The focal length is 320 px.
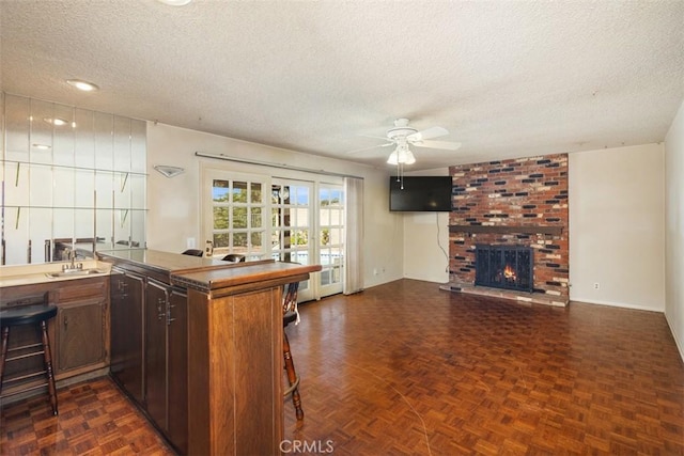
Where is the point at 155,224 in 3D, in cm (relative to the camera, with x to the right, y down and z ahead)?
(-198, -3, 343)

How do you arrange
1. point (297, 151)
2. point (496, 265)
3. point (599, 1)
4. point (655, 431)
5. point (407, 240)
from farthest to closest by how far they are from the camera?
point (407, 240) > point (496, 265) > point (297, 151) > point (655, 431) > point (599, 1)

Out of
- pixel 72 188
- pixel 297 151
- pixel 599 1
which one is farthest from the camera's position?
pixel 297 151

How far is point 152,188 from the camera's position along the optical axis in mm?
3402

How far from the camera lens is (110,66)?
2.18 meters

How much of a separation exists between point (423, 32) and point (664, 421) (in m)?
2.86

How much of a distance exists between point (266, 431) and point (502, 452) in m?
1.33

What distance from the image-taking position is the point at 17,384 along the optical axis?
91.5 inches

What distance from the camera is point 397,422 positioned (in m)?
2.09

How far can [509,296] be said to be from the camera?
5.39m

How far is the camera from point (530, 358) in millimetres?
3061

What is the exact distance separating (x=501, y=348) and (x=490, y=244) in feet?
9.79

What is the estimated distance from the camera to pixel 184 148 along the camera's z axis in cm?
367

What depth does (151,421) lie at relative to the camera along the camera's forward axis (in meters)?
2.04

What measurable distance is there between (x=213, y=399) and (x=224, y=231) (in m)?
2.90

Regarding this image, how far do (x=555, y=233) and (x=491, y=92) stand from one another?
3.68 meters

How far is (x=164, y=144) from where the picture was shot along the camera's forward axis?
3496 millimetres

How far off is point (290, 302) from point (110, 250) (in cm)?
213

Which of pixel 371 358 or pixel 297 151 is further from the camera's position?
pixel 297 151

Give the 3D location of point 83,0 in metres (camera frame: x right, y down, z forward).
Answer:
(-1.23, -1.08, 1.53)

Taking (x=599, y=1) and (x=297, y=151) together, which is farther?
(x=297, y=151)

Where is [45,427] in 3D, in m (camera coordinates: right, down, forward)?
(-1.88, 1.27, 2.05)

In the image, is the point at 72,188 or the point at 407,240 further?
the point at 407,240
